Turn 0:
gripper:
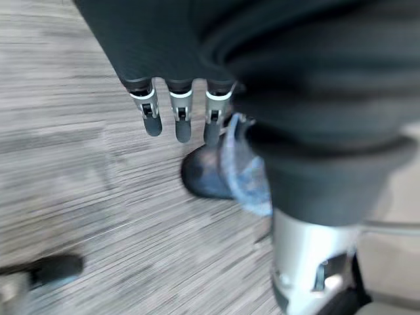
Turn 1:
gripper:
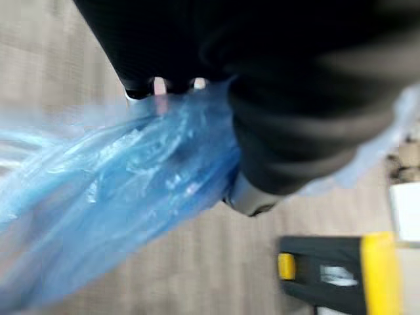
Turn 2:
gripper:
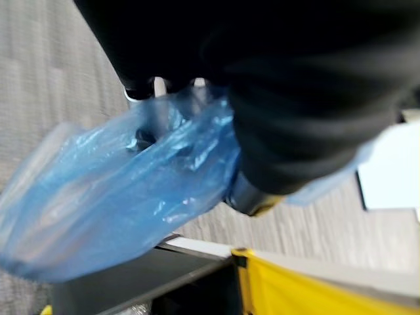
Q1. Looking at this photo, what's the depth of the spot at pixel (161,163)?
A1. It's roughly 4.5 in from the lens.

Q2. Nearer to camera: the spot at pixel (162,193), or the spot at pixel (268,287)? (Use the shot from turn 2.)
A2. The spot at pixel (268,287), by the look of it.

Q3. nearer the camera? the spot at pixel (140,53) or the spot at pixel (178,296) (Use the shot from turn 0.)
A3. It looks like the spot at pixel (140,53) is nearer.

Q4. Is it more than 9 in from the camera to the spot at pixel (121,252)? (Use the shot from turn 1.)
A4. no

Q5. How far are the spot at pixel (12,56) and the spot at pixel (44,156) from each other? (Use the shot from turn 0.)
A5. Around 8.8 in, point to point.

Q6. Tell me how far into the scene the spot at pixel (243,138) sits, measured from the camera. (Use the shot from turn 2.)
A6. It's roughly 2.8 in from the lens.

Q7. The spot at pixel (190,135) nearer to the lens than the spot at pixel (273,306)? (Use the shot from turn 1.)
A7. yes

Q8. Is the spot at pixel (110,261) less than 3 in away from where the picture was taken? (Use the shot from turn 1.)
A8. no

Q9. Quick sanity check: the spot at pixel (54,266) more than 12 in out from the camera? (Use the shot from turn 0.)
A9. yes

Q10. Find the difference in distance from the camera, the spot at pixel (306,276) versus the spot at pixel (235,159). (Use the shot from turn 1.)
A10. Roughly 35.4 in farther from the camera.

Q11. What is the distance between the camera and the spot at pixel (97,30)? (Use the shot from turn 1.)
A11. 2.7 in from the camera.

